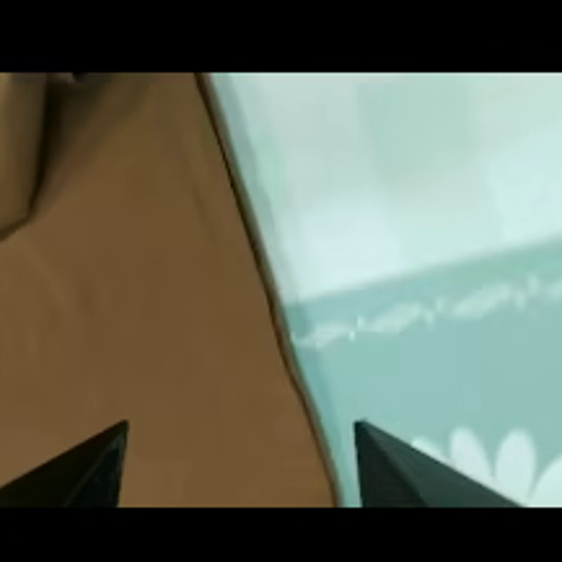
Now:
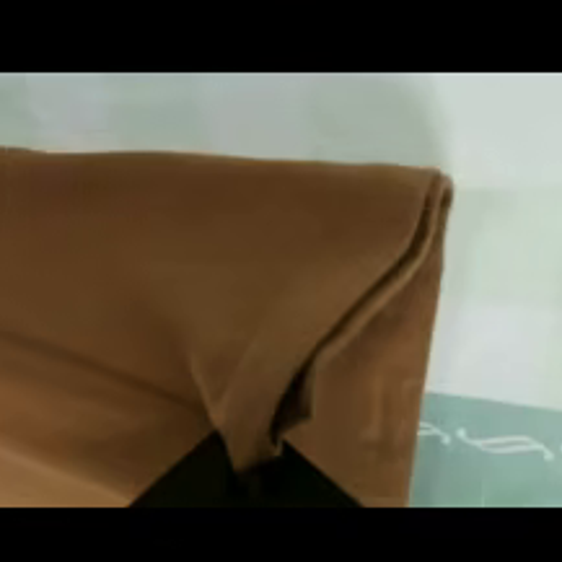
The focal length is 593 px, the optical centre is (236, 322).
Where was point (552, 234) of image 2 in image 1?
[404, 136]
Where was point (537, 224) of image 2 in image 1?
[391, 132]
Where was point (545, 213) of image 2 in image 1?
[393, 122]
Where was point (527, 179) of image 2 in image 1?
[374, 101]
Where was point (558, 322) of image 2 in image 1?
[431, 208]
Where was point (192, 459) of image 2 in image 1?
on the gripper
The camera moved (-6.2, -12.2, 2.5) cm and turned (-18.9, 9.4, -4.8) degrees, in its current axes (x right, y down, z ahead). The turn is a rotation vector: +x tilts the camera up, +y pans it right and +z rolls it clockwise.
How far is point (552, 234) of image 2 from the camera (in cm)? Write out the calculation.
Same point in image 1: (404, 136)
Lens distortion: small
With the camera's turn undone = (404, 136) rotated by (18.9, -9.4, 4.8) degrees = (347, -87)
Shift in y = -87 - 234 = -321 px
Pixels from centre = -87 - 322 = -409 px
Depth = (focal length * move down - pixels from centre * move ahead) / shift = (593 * (-12.2) - (-409) * 2.5) / (-321) = (-7234.6 - (-1022.5)) / (-321) = -6212.1 / (-321) = 19.4 cm
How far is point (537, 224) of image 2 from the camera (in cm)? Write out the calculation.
Same point in image 1: (391, 132)
Lens distortion: small
With the camera's turn undone = (391, 132) rotated by (18.9, -9.4, 4.8) degrees = (334, -95)
Shift in y = -95 - 224 = -319 px
Pixels from centre = -95 - 322 = -417 px
Depth = (focal length * move down - pixels from centre * move ahead) / shift = (593 * (-12.2) - (-417) * 2.5) / (-319) = (-7234.6 - (-1042.5)) / (-319) = -6192.1 / (-319) = 19.4 cm
